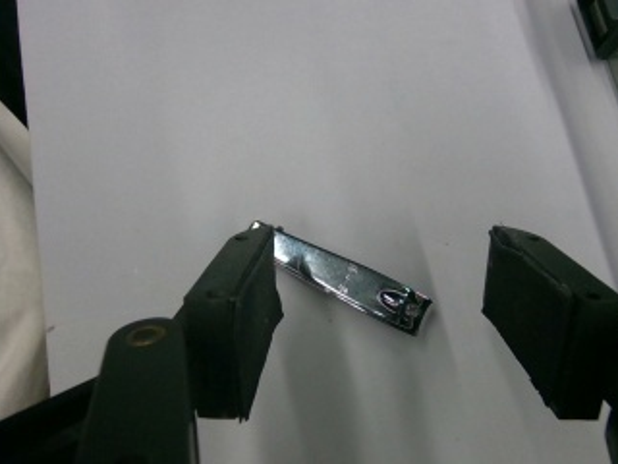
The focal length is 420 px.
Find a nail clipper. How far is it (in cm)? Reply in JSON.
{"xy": [352, 281], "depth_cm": 11.7}
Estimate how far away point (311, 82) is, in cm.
13.8
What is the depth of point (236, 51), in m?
0.139
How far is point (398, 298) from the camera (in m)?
0.114
